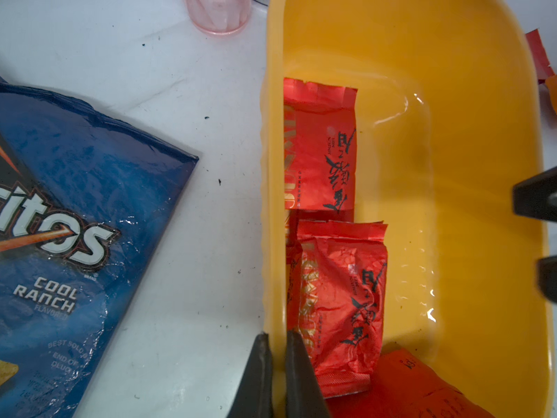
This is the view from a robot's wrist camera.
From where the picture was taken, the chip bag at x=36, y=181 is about 14 centimeters away.
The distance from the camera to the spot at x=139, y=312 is 15 centimeters.
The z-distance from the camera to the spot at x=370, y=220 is 19 centimeters.
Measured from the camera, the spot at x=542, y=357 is 14 centimeters away.
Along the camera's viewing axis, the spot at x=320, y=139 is 15 centimeters out.
